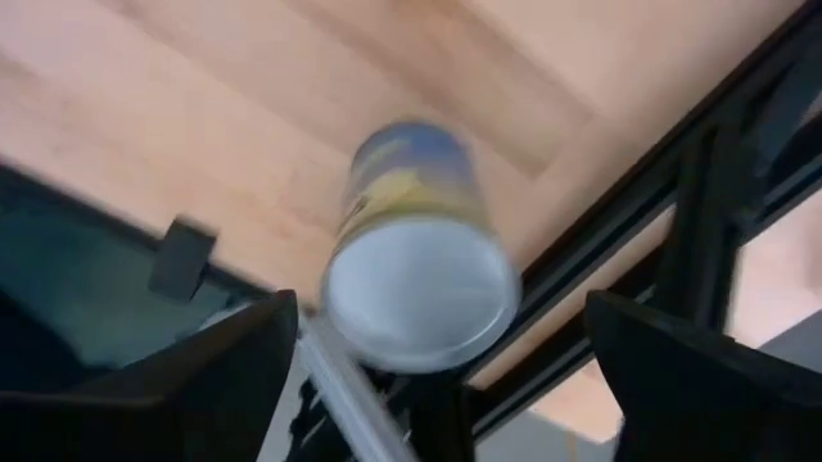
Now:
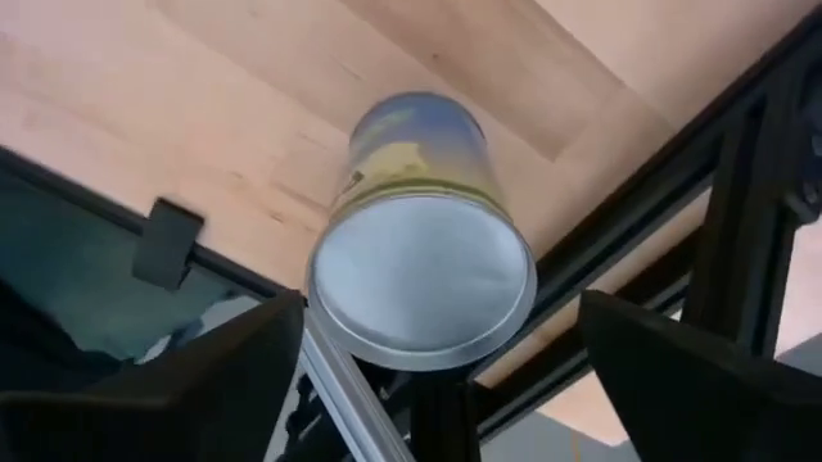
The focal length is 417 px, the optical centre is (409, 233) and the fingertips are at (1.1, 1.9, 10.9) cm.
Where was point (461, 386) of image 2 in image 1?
[456, 389]
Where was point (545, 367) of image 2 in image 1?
[532, 370]
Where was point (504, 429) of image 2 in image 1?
[496, 429]
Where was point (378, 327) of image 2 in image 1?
[381, 334]
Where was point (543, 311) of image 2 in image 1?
[530, 316]
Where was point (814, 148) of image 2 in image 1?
[756, 170]
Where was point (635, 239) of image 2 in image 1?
[610, 250]
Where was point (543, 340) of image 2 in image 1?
[531, 344]
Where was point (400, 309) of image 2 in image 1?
[400, 318]
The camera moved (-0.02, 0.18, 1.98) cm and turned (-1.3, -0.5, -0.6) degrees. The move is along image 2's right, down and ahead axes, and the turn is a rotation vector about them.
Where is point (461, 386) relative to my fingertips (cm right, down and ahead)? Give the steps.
In image 1: (456, 389)
Lens distortion: small
With the camera's turn undone = (456, 389) rotated by (1.3, 0.5, 0.6) degrees = (458, 379)
Parallax in y = 379 - 386 = -7 px, too small to triangulate
Estimated depth ≈ 26.2 cm
Right of the camera = (x - centre x) × depth / focal length = (461 - 409) × 26.2 / 417 = 3.3 cm
Down from the camera = (y - centre y) × depth / focal length = (386 - 233) × 26.2 / 417 = 9.6 cm
From the fingertips = (right, down, depth) - fingertips = (3.3, 9.6, 26.2) - (1.1, 1.9, 10.9) = (2.2, 7.7, 15.3) cm
If I closed now, would that point be between the fingertips? no
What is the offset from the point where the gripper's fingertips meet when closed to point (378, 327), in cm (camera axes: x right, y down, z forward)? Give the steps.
In image 1: (381, 334)
Lens distortion: small
With the camera's turn undone = (381, 334) rotated by (1.3, 0.5, 0.6) degrees = (384, 324)
Parallax in x = 384 - 378 = 6 px, too small to triangulate
Estimated depth ≈ 12.0 cm
Right of the camera = (x - centre x) × depth / focal length = (378 - 409) × 12.0 / 417 = -0.9 cm
Down from the camera = (y - centre y) × depth / focal length = (327 - 233) × 12.0 / 417 = 2.7 cm
From the fingertips = (right, down, depth) - fingertips = (-0.9, 2.7, 12.0) - (1.1, 1.9, 10.9) = (-2.0, 0.8, 1.1) cm
If I closed now, would that point be between the fingertips? maybe
